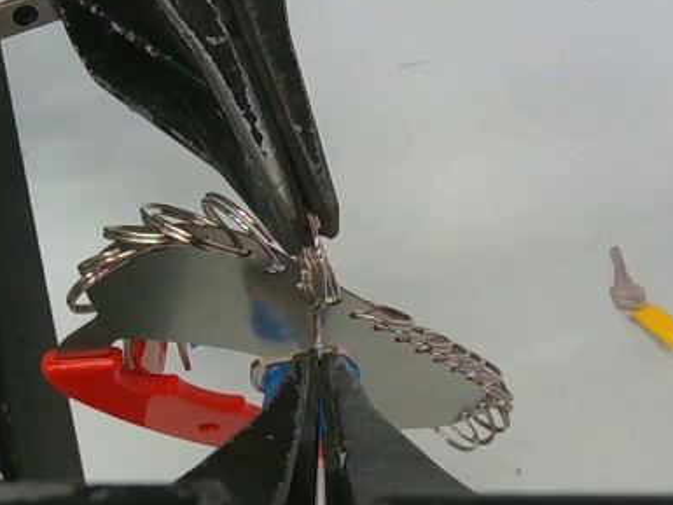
Operator: For my depth test, please say which of pixel (124, 254) and pixel (154, 103) is the farther object.
a) pixel (154, 103) b) pixel (124, 254)
Robot: a
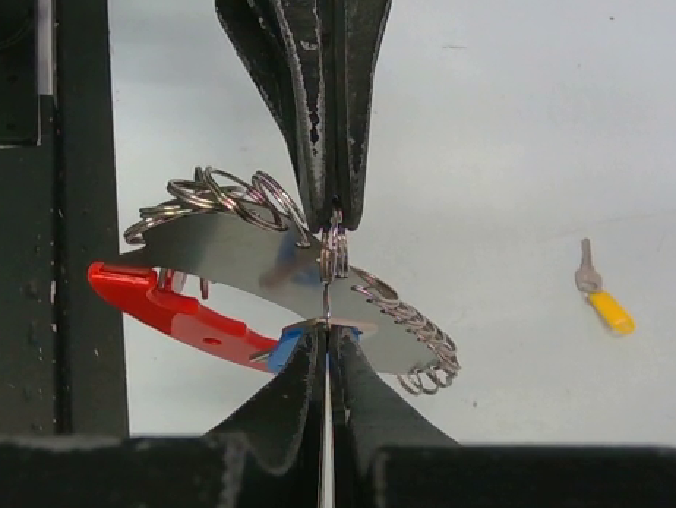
Operator: For my depth test, please say which of pixel (107, 401) and pixel (176, 54) is the farther object.
a) pixel (107, 401) b) pixel (176, 54)
Robot: b
